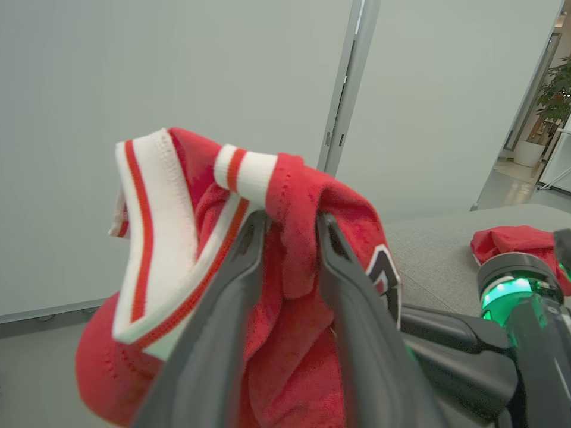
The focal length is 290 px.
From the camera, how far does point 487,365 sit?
0.377 feet

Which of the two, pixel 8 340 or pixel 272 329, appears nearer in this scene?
pixel 272 329

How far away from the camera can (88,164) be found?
1.729 feet

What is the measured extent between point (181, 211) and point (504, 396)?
0.447 ft

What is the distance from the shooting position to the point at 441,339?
0.422ft

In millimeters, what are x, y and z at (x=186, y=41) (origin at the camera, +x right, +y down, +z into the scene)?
(-181, -318, 517)

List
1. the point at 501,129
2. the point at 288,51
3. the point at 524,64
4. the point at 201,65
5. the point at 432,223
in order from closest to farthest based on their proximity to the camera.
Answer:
the point at 201,65, the point at 288,51, the point at 432,223, the point at 524,64, the point at 501,129

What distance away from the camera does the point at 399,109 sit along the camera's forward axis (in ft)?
2.875

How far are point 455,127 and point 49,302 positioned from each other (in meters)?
1.322

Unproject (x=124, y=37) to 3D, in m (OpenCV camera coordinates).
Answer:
(-0.270, -0.297, 0.467)

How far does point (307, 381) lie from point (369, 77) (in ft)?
2.684

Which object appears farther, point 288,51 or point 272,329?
point 288,51

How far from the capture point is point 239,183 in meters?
0.090

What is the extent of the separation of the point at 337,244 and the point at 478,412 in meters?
0.095

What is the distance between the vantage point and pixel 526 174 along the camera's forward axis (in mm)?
3746

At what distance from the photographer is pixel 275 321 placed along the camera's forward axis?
99 mm

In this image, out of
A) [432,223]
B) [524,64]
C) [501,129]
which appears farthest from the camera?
[501,129]

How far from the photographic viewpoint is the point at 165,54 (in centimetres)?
51.0

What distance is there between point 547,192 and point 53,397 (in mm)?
4530

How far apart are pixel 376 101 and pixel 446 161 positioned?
19.49 inches

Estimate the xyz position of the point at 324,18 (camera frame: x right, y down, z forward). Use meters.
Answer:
(0.089, -0.440, 0.635)

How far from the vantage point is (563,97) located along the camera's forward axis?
3.350 meters
